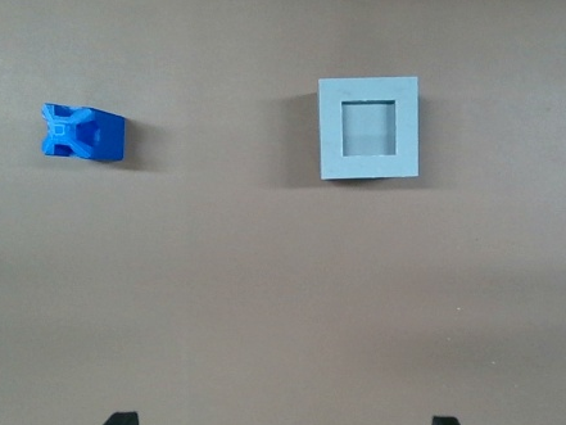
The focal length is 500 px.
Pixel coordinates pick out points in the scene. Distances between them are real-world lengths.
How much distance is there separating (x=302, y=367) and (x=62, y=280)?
0.915 ft

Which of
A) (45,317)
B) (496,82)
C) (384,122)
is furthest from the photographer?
(45,317)

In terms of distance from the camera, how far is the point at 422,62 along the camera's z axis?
1.711ft

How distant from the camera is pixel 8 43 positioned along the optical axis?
53.5 cm

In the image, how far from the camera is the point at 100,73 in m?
0.534

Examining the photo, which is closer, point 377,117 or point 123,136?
point 377,117

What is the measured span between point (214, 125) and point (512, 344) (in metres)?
0.412

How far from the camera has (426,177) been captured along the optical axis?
53.0cm

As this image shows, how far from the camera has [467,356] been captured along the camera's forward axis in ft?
1.770

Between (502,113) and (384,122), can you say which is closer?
(384,122)

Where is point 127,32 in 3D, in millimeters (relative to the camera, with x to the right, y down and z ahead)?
(-157, -183, 530)

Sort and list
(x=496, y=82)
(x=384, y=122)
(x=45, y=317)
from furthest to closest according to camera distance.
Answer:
(x=45, y=317)
(x=496, y=82)
(x=384, y=122)

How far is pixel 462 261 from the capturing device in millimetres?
534

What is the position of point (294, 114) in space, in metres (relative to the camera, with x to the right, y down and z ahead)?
(0.013, -0.102, 0.531)

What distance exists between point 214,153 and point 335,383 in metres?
0.288

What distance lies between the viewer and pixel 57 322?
1.823 feet

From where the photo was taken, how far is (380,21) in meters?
0.520

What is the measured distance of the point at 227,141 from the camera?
536 millimetres

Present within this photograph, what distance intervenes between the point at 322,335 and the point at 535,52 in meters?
0.384

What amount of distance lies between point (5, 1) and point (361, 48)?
36.0 cm

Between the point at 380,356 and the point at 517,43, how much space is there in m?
0.372

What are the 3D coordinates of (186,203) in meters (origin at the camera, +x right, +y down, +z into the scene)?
(-0.102, -0.009, 0.542)

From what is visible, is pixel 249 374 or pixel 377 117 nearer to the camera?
pixel 377 117
